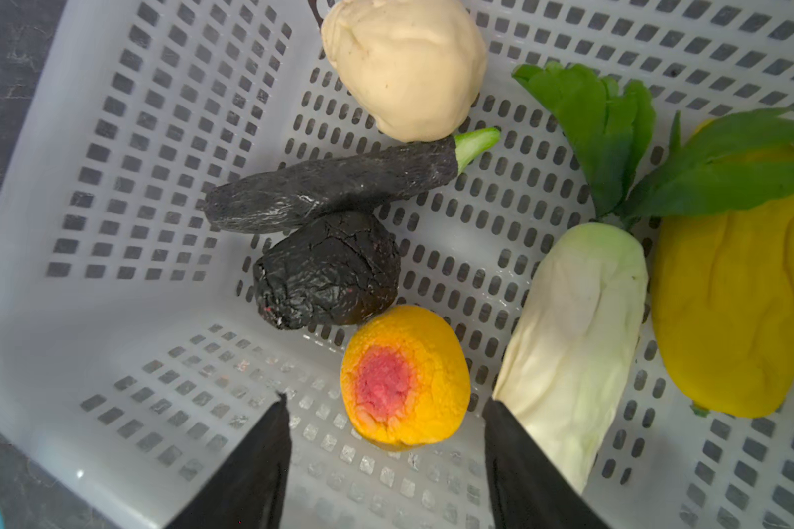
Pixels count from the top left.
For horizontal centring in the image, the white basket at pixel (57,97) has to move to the right.
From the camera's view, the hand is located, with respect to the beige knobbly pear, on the left.
